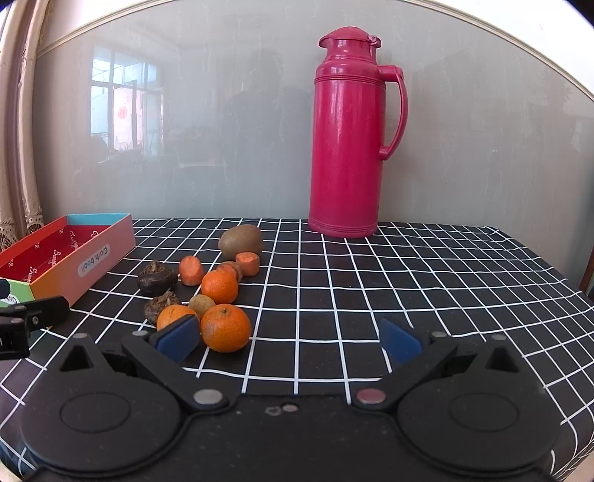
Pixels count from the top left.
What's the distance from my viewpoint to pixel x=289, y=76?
18.9 in

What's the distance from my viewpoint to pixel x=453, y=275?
13.9 in

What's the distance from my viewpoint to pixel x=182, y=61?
18.1 in

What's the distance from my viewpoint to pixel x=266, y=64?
18.4 in

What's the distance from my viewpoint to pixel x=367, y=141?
16.6 in

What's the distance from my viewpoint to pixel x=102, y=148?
21.0 in

